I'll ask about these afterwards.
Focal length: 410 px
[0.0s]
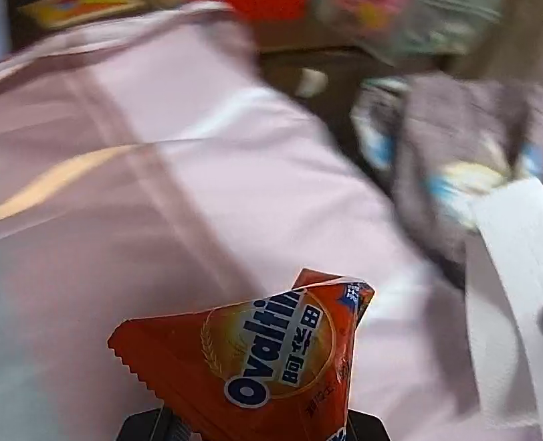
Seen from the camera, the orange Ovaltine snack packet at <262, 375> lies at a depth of 8.6 centimetres.
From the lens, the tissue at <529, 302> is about 18.0 centimetres away.
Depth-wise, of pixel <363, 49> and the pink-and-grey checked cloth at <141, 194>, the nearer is the pink-and-grey checked cloth at <141, 194>.
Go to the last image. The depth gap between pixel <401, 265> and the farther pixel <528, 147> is 13.7 centimetres.
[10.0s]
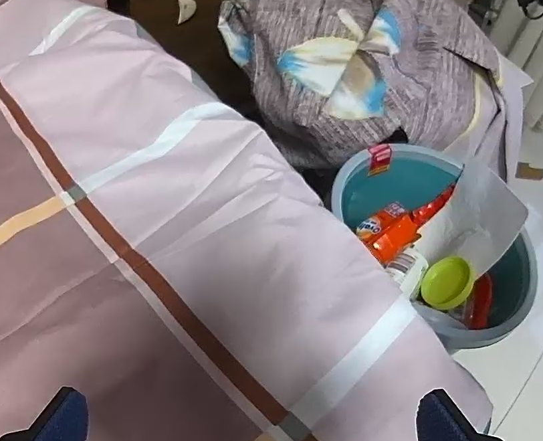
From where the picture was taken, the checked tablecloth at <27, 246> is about 22.7 centimetres away.
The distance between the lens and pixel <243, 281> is 22.4 centimetres.
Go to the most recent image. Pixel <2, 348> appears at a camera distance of 18.4 centimetres.
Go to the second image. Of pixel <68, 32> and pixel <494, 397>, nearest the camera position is pixel <68, 32>.
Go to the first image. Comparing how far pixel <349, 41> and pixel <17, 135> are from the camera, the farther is pixel <349, 41>.
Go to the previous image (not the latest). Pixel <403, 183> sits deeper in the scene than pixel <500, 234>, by 27.8 centimetres.
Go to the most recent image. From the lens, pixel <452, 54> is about 50.1 centimetres away.
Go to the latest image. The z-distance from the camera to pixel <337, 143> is 44.2 centimetres.
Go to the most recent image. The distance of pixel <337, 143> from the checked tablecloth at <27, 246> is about 32.6 centimetres.
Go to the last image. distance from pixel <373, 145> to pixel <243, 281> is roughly 28.2 centimetres
